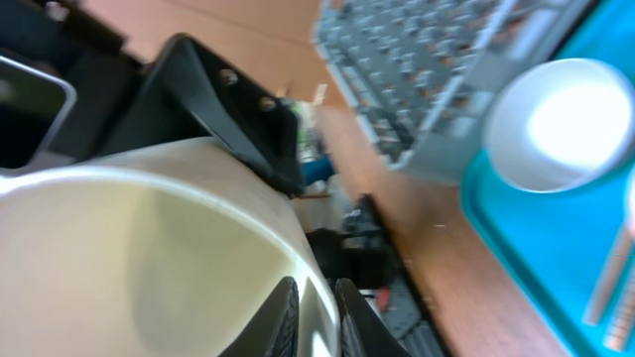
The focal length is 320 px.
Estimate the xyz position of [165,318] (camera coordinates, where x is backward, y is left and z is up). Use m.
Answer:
(-0.120, 0.056, -0.053)

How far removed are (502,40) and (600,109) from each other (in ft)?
0.343

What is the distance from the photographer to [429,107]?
1.534 feet

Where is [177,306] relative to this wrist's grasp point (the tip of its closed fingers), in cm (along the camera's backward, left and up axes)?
(-2.8, 5.3, -1.5)

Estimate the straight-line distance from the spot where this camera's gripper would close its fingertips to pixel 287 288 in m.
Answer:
0.014

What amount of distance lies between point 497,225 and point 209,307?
0.344 metres

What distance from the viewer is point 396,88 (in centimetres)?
52.9

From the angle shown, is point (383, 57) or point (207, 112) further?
point (383, 57)

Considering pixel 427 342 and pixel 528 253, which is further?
pixel 427 342

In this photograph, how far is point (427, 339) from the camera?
415mm

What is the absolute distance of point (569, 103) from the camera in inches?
11.92

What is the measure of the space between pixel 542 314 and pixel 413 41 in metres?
0.417

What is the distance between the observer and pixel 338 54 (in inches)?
26.11

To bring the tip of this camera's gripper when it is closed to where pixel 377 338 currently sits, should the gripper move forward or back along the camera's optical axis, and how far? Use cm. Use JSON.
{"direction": "back", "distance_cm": 3.5}

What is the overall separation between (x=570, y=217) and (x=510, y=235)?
0.061 metres

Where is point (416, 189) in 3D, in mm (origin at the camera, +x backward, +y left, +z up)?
(-494, -156, -20)

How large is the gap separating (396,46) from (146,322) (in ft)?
1.808

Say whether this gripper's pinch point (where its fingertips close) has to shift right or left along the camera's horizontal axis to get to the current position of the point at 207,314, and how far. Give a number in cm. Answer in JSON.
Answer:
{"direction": "left", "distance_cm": 4.1}

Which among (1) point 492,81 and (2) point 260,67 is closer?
(1) point 492,81

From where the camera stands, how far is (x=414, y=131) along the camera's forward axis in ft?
1.578

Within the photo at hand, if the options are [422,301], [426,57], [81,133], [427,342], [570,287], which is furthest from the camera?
[426,57]

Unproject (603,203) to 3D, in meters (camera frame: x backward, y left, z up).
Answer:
(-0.277, -0.251, -0.023)

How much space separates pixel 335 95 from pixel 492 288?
0.565m

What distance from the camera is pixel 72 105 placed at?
12.8 centimetres

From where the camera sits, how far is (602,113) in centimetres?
28.1

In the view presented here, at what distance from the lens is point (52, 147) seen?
128 millimetres

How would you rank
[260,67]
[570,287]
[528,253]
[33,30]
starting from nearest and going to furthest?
[33,30], [570,287], [528,253], [260,67]
